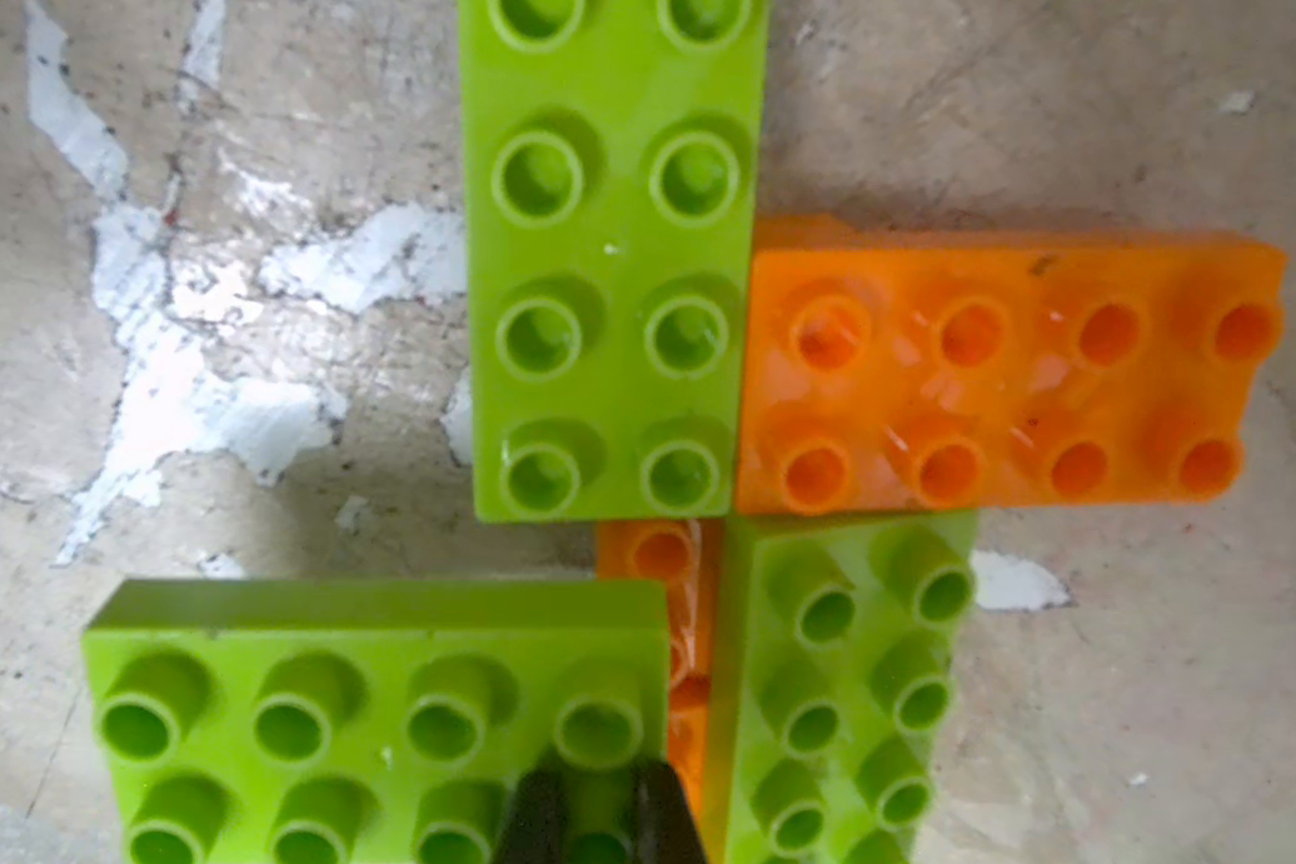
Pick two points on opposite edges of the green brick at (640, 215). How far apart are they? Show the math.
Actual size ≈ 3.1 cm
Edges: (468, 215), (752, 215)
Size in the image = 752 - 468 = 284 px
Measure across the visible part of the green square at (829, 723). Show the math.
Actual size ≈ 2.9 cm
Edges: (711, 713), (932, 733)
Size in the image = √((932 - 711)² + (733 - 713)²) = 222 px
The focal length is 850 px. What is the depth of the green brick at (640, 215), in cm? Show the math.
Depth = focal length × actual size / size in the image = 850 × 3.1 / 284 = 9.3 cm
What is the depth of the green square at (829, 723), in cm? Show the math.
Depth = focal length × actual size / size in the image = 850 × 2.9 / 222 = 11.1 cm
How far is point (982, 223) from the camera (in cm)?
11.5
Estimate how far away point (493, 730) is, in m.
0.093
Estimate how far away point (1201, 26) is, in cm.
10.9
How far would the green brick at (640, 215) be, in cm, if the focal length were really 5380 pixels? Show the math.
Depth = focal length × actual size / size in the image = 5380 × 3.1 / 284 = 58.7 cm
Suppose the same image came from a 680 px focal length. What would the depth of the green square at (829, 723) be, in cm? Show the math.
Depth = focal length × actual size / size in the image = 680 × 2.9 / 222 = 8.9 cm
